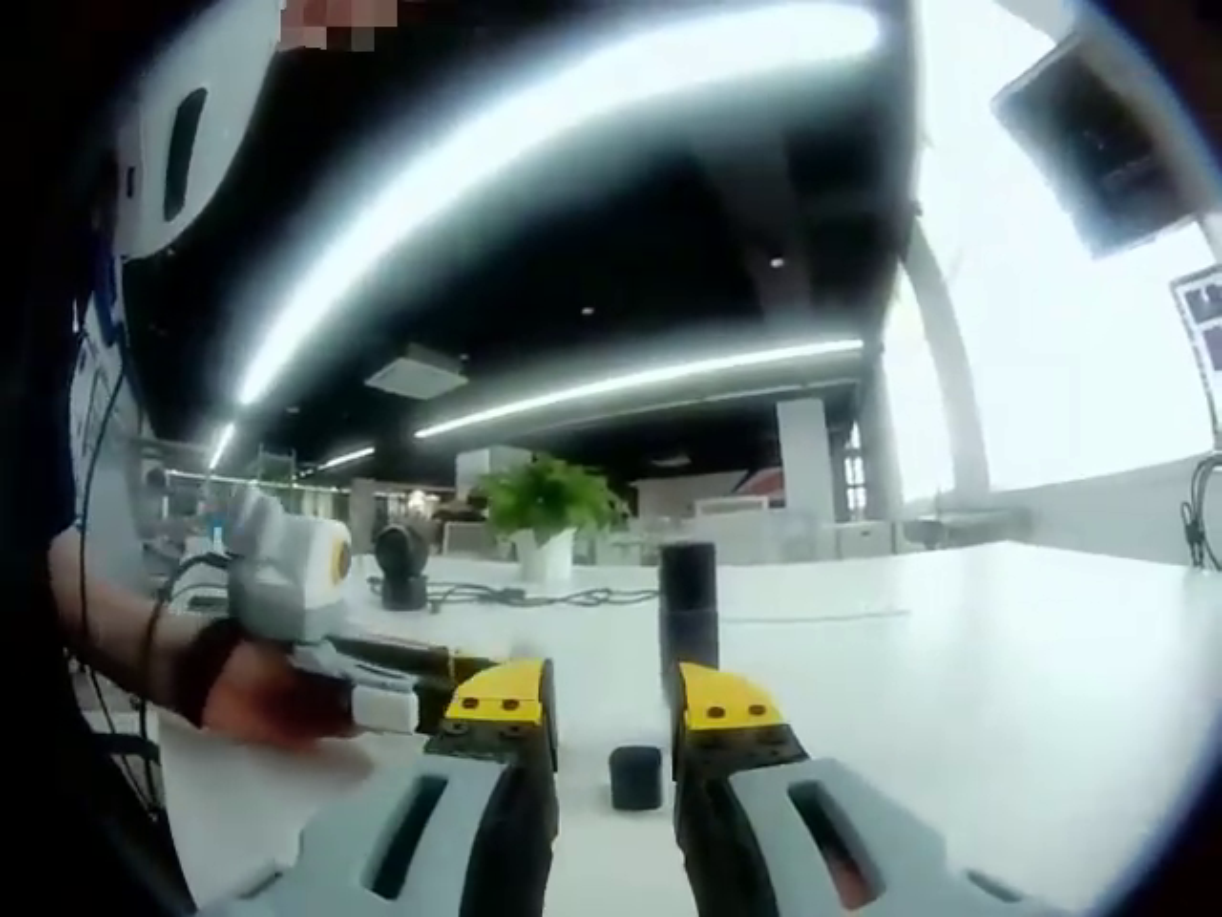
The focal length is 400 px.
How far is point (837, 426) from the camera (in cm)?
467.8
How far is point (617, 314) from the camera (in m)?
3.090
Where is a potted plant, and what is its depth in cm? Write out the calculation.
Pixel: (548, 497)
Endpoints: (508, 538), (606, 479)
Span in pixels = √((606 - 508)² + (538 - 479)²) = 114 px
Real span ≈ 28.1 cm
Depth = focal length · real span / span in pixels = 400 · 28.1 / 114 = 98.6 cm
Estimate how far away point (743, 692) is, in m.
0.083
